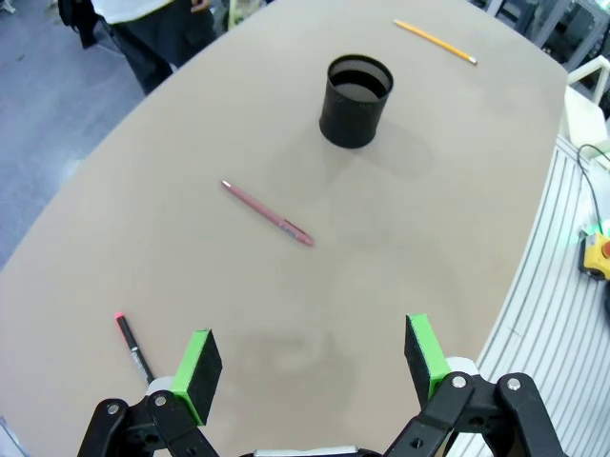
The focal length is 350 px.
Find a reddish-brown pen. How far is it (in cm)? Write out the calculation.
Pixel: (268, 214)
Endpoints: (221, 181), (313, 244)
Apparent size = sqrt((313 - 221)**2 + (244 - 181)**2) = 112 px
Real size ~ 14.4 cm
Distance = focal length * real size / apparent size = 350 * 14.4 / 112 = 45.0 cm
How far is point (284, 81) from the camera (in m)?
0.500
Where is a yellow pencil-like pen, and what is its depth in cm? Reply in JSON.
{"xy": [436, 40], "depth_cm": 56.1}
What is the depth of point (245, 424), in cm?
34.5
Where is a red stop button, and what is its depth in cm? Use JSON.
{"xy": [598, 255], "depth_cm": 52.6}
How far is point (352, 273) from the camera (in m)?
0.410
